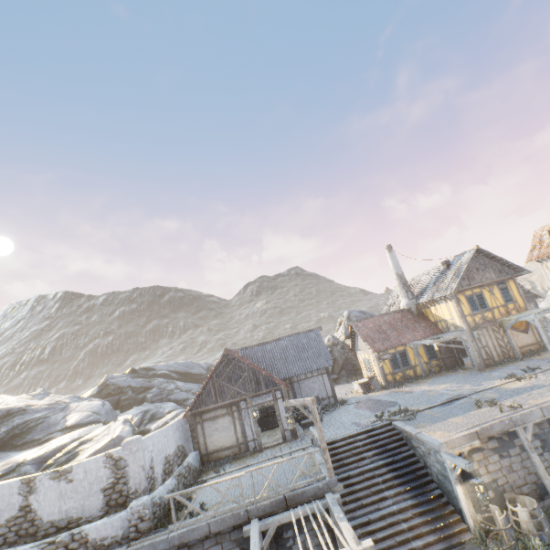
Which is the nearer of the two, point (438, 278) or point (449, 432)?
point (449, 432)

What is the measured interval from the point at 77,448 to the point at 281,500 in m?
13.1

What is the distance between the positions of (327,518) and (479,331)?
19.4m

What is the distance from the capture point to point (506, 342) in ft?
72.9

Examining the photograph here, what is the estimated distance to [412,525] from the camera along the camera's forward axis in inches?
453

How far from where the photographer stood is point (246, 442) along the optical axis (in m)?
16.8

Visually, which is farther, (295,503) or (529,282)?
(529,282)

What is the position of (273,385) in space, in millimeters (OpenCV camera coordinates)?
(-74, 6618, 17493)

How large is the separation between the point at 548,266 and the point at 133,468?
35.7 m

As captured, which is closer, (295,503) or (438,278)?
(295,503)

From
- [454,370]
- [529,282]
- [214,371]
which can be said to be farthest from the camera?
[529,282]

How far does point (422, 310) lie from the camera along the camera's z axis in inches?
1065

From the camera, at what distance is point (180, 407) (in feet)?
90.4

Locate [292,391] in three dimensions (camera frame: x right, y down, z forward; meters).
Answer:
(1.39, 9.09, 22.70)

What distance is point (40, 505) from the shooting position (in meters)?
11.4

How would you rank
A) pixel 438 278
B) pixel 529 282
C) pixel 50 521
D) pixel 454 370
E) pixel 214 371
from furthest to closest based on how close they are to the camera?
pixel 529 282, pixel 438 278, pixel 454 370, pixel 214 371, pixel 50 521

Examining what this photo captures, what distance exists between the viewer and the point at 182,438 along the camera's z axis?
1609 cm

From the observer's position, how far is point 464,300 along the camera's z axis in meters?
22.8

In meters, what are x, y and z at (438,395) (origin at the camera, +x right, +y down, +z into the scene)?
(10.24, 7.53, 18.17)

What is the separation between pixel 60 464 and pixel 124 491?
23.6ft

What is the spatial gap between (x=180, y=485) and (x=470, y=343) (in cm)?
2143

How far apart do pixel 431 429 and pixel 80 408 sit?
1034 inches

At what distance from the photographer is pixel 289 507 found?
1095 cm
